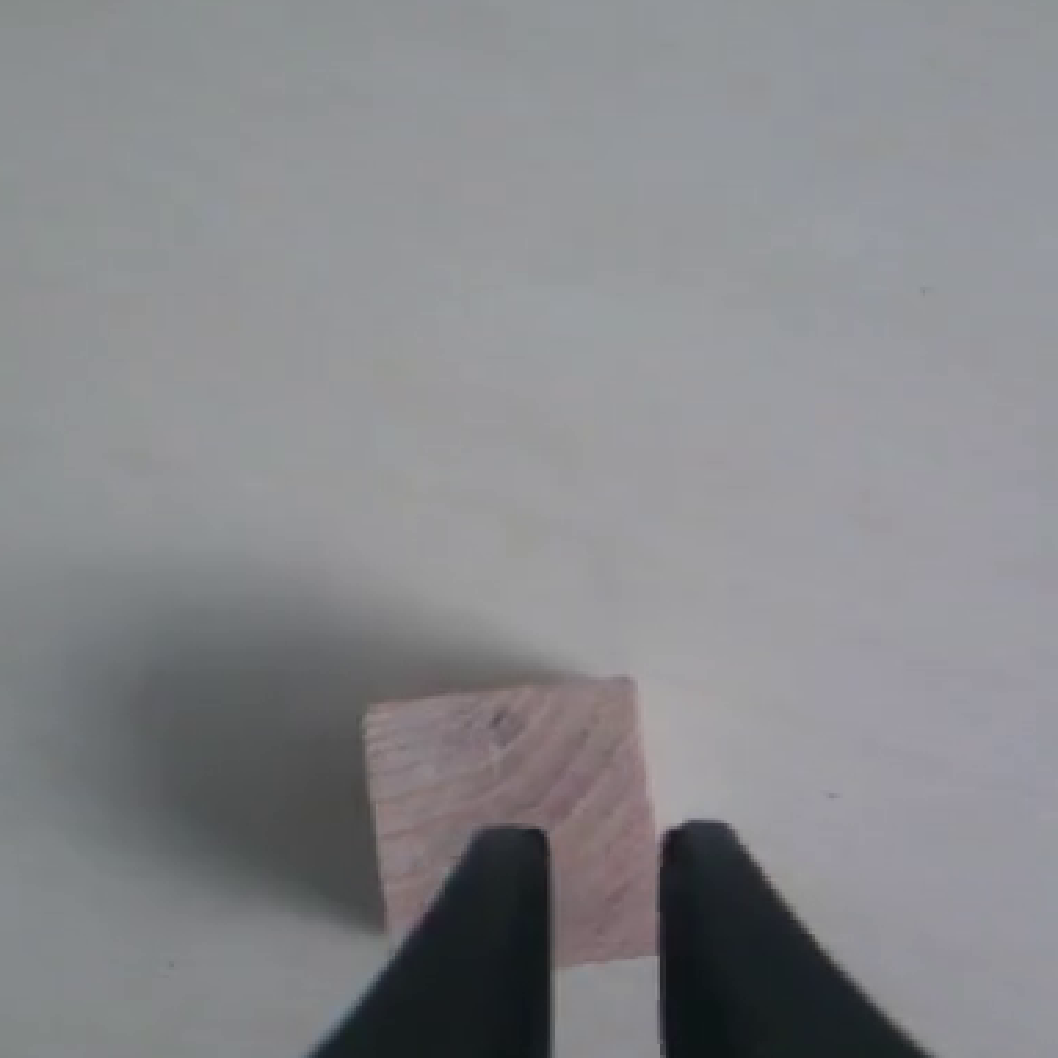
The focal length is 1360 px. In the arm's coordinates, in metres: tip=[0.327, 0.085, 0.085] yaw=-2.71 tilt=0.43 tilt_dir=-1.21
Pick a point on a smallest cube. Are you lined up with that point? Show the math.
Smallest cube: at (542, 755)
Going straight down, the gripper lands at: (575, 832)
Offset right in the picture: about -0.004 m
Offset up in the picture: about 0.011 m
Picture right, in the arm's axes = (cos(yaw), sin(yaw)) = (cos(-2.71), sin(-2.71)) = (-0.908, -0.418)
Picture up, in the arm's axes = (-sin(yaw), cos(yaw)) = (0.418, -0.908)
Move = offset right * picture right + offset up * picture up = -0.004 * (-0.908, -0.418) + 0.011 * (0.418, -0.908) = (0.008, -0.008) m
New position = tip + move = (0.327, 0.085) + (0.008, -0.008) = (0.335, 0.077) m
Length of the move = sqrt(0.008^2 + (-0.008)^2) = 0.011 m
Lined up (within 0.02 m)? 0.011 < 0.02, so yes
